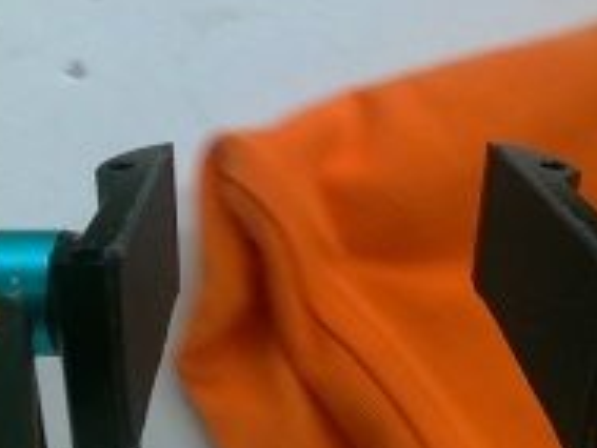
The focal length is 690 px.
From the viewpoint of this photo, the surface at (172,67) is 19.6 cm away.
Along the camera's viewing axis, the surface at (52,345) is 8.0 cm out.
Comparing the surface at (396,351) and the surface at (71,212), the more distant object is the surface at (71,212).
